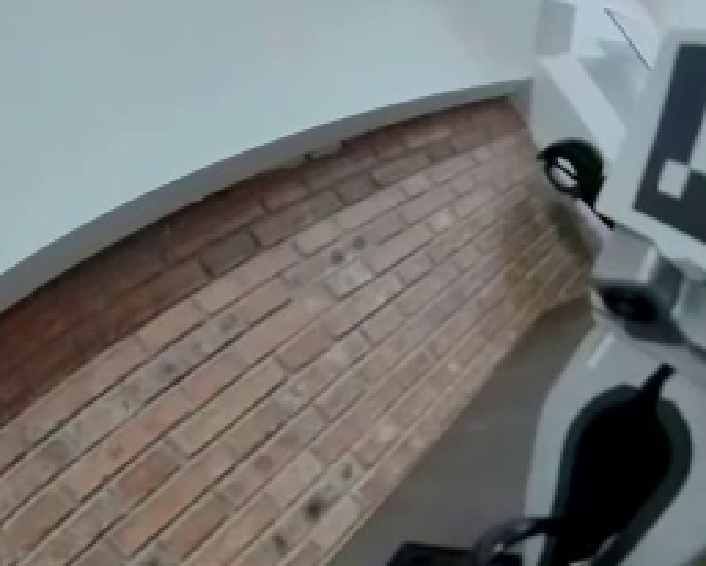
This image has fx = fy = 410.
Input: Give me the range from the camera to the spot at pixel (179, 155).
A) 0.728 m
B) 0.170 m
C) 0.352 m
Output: A
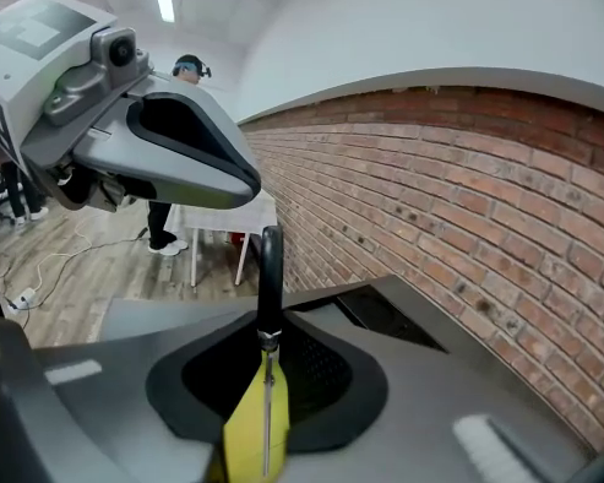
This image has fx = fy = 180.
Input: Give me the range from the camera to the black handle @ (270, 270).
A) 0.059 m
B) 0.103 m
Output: B
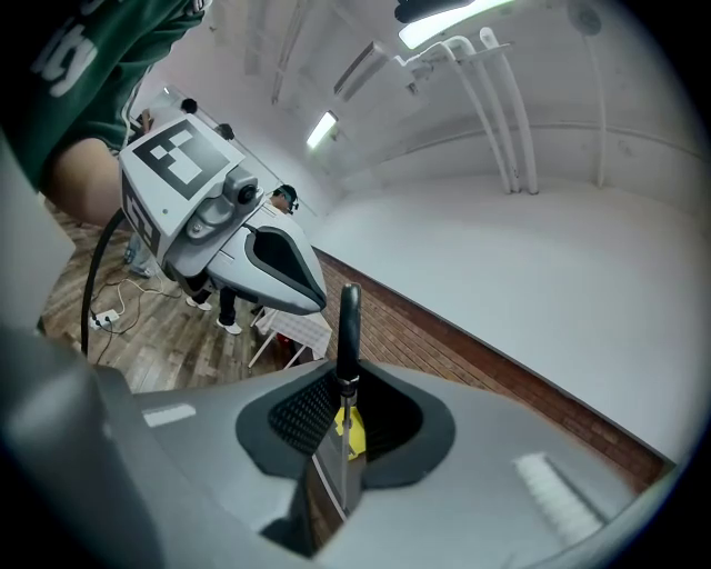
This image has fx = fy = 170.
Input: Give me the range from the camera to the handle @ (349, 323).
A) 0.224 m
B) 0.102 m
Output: B
